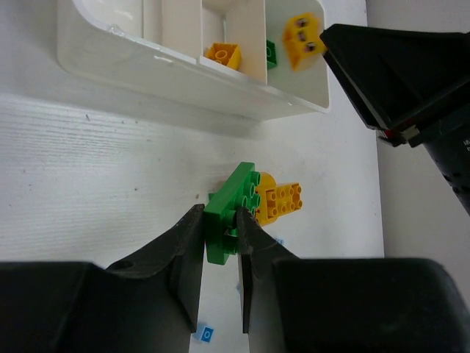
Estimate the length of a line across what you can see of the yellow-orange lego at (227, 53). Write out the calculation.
Real size ~ 3.7 cm
Edges: (211, 46), (241, 59)
Size in pixels = sqrt((241 - 211)**2 + (59 - 46)**2) = 33 px
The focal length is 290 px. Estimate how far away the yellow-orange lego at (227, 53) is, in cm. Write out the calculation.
Distance from the camera = focal length * real size / size in pixels = 290 * 3.7 / 33 = 32.5 cm
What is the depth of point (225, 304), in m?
0.33
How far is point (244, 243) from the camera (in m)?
0.09
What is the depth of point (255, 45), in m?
0.31
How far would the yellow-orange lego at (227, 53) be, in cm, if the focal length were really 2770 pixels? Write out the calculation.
Distance from the camera = focal length * real size / size in pixels = 2770 * 3.7 / 33 = 310.6 cm
